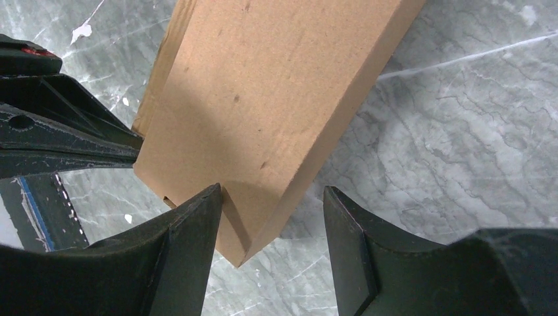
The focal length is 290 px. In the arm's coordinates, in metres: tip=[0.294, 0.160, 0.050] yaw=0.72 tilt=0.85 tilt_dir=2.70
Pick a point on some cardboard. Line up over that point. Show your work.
Cardboard: at (279, 60)
Spot straight below the gripper: (273, 192)
Error right in the picture ≈ 0.009 m
Error up in the picture ≈ 0.064 m
Picture right, in the arm's axes = (cos(yaw), sin(yaw)) = (cos(0.72), sin(0.72)) = (0.752, 0.659)
Picture up, in the arm's axes = (-sin(yaw), cos(yaw)) = (-0.659, 0.752)
Move = error right × picture right + error up × picture up = 0.009 × (0.752, 0.659) + 0.064 × (-0.659, 0.752) = (-0.035, 0.054) m
New position = tip + move = (0.294, 0.160) + (-0.035, 0.054) = (0.259, 0.214) m
Distance to move = √((-0.035)² + 0.054²) = 0.064 m
Lined up before moving (within 0.02 m)? 0.064 ≥ 0.02, so no
